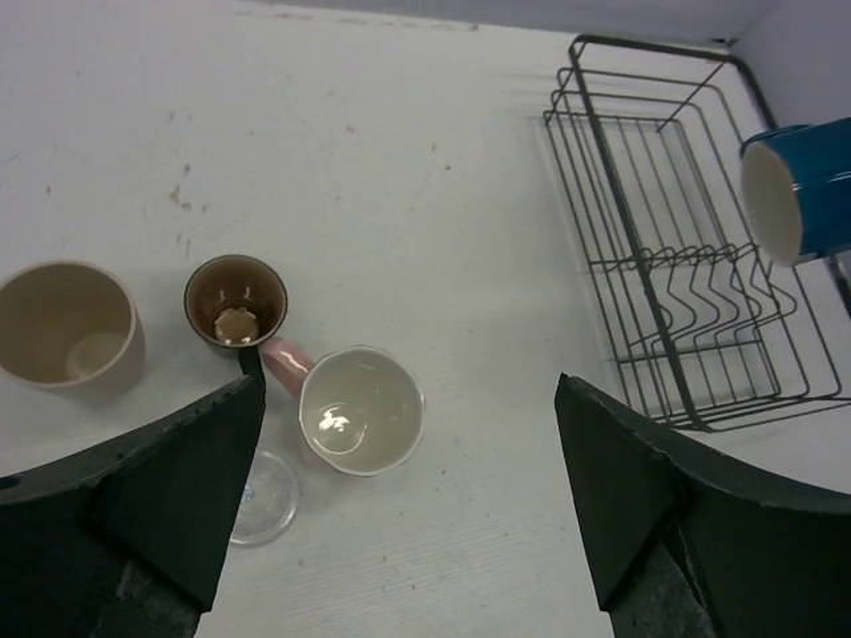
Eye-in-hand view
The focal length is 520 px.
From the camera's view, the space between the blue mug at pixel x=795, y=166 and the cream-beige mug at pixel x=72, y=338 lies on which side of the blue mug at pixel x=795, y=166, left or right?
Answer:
Left.
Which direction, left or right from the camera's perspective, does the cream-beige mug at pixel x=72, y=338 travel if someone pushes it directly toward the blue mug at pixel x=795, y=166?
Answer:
Right.
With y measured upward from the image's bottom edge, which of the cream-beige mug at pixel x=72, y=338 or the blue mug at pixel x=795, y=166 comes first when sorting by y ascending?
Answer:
The cream-beige mug.
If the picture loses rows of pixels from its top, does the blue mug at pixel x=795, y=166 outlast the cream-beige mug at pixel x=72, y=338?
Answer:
No.
